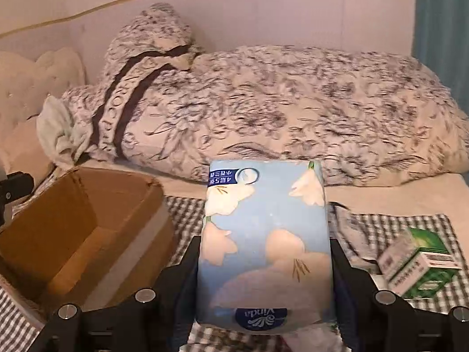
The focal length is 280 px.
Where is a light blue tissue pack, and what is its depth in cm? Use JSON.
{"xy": [264, 274], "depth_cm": 9.3}
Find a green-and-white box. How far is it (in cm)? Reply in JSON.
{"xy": [417, 264], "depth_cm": 31.3}
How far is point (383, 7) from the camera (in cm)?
98.6
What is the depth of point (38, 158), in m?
0.66
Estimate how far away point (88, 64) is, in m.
1.48
